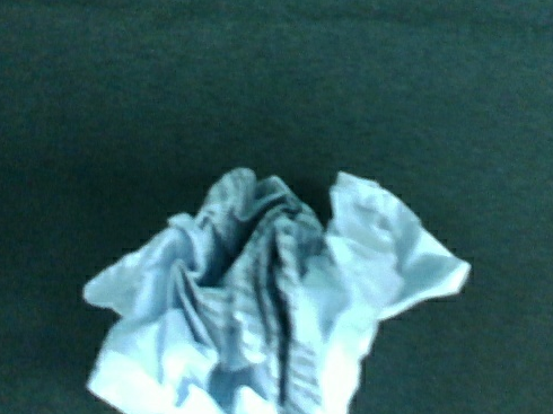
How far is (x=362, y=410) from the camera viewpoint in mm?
177

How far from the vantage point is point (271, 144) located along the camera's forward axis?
180 millimetres

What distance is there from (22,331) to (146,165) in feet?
0.177

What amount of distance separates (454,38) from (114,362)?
0.381 ft

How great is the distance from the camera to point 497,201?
0.176 metres

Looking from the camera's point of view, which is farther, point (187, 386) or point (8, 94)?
point (8, 94)

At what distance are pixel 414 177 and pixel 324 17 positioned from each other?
4.8cm

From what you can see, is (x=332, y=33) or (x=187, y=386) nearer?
(x=187, y=386)

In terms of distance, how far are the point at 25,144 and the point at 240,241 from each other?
7.2 cm

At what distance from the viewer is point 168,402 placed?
12.7 centimetres

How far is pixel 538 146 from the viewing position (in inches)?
6.90

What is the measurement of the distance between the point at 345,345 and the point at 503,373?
67 mm

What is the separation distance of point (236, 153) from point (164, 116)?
0.070ft

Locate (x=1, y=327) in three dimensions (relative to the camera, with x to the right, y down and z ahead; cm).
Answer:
(-7.1, 3.2, 18.3)

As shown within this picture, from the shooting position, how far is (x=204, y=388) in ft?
0.435

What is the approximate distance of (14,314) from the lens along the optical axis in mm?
183

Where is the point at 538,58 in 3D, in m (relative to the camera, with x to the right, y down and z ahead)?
(0.068, -0.038, 0.176)

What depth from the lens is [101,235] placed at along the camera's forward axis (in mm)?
182

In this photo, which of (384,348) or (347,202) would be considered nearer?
(347,202)

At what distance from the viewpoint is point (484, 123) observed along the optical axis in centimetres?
17.6

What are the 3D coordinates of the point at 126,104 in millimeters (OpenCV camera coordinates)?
(-39, -27, 182)
